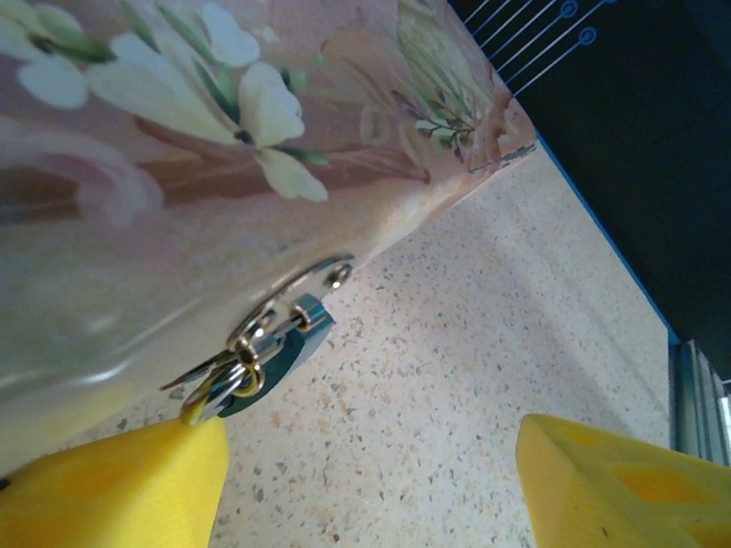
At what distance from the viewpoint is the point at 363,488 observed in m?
0.14

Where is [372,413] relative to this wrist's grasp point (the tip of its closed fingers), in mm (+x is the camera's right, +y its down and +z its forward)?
(1, 15, 64)

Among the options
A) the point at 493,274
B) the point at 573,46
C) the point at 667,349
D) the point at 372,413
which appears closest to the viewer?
the point at 372,413

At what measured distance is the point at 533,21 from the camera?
1.692 feet

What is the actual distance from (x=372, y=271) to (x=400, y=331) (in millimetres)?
29

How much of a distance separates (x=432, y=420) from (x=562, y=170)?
0.45 metres

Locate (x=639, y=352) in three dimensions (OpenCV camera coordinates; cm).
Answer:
(23.9, 6.9, 38.5)

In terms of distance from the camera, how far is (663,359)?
1.399ft

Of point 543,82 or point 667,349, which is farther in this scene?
point 543,82

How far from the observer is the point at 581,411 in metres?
0.26

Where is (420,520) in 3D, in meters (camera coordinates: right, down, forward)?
(0.019, 0.083, 0.149)

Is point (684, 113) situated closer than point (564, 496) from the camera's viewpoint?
No

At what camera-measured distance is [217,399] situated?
0.08 meters

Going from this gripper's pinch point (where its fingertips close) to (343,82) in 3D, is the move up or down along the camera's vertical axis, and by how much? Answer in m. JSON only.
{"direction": "up", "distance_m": 0.067}

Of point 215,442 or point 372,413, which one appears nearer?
point 215,442

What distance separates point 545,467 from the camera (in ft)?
0.26

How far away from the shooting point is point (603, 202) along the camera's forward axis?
539mm

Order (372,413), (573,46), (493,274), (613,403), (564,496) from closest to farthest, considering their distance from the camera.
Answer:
(564,496) < (372,413) < (493,274) < (613,403) < (573,46)

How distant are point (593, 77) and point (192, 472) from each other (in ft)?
1.89

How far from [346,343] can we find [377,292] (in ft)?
0.11

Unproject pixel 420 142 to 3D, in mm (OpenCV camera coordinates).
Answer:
(11, -25, 85)

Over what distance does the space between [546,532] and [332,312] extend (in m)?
0.10

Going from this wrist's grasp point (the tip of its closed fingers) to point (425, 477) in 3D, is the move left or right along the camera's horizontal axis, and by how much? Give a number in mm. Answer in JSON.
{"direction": "right", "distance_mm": 20}

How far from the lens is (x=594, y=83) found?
504 millimetres

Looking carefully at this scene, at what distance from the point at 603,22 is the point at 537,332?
1.334 feet

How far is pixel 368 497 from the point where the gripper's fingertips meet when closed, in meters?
0.06

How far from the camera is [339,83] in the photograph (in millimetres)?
76
